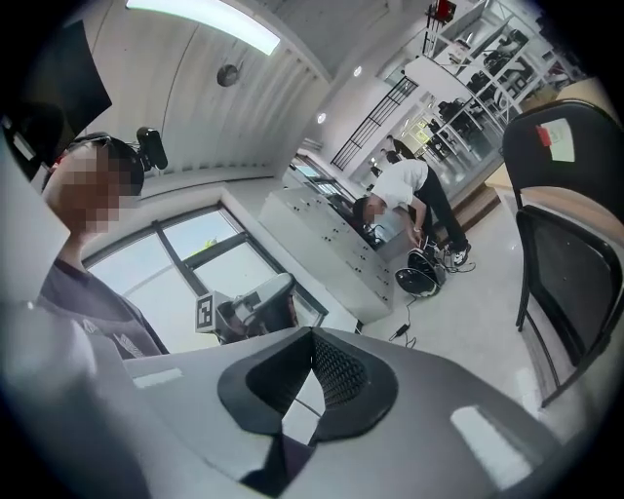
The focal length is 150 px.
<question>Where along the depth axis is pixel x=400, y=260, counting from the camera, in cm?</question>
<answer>Close to 215.7 cm.</answer>
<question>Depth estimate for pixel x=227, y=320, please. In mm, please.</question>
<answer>I'd estimate 197 mm.</answer>
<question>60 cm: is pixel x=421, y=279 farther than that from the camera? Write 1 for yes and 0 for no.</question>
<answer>1</answer>
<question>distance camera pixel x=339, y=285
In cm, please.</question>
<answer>The camera is 158.4 cm from pixel x=339, y=285.</answer>
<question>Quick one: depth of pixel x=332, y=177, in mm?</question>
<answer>It's about 6351 mm away.</answer>
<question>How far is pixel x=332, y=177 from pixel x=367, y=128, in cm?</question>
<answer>I get 300.6 cm.</answer>
